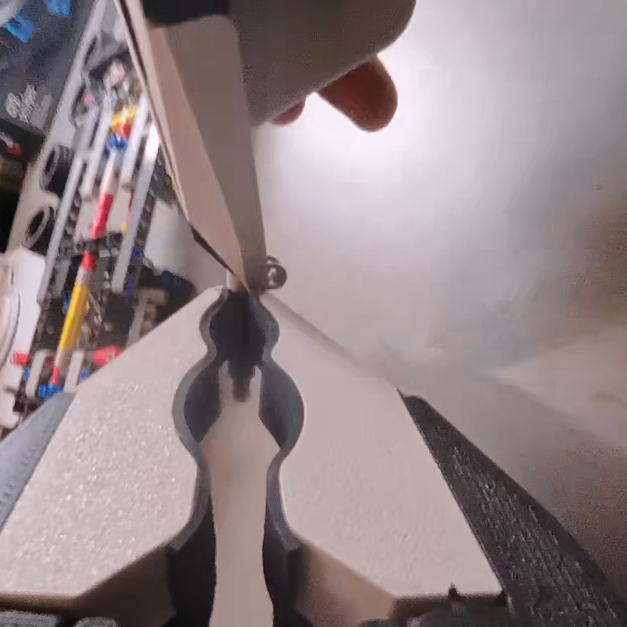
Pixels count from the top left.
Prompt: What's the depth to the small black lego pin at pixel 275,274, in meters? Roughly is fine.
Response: around 0.15m

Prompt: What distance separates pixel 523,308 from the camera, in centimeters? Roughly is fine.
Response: around 15cm

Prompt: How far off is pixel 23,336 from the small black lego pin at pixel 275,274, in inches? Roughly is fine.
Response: around 15in

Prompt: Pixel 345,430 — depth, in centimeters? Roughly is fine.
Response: around 9cm

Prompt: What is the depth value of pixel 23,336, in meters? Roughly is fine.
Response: around 0.44m

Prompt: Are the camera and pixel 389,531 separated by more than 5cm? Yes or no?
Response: yes

